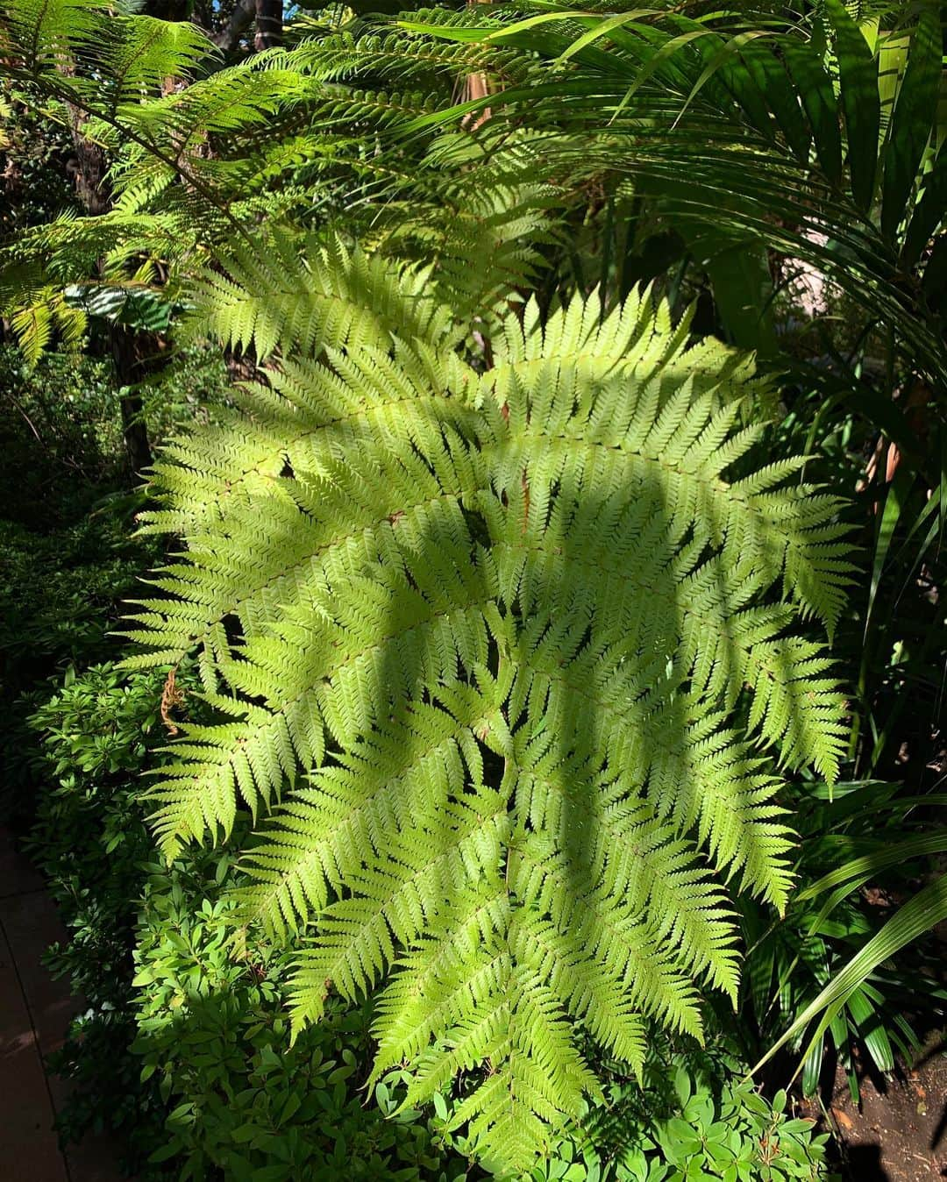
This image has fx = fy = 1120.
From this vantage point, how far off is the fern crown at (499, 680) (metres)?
1.34

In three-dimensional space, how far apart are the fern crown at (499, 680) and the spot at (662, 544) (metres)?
0.25

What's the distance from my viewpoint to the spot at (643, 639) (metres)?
1.31

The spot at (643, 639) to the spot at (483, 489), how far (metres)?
0.28

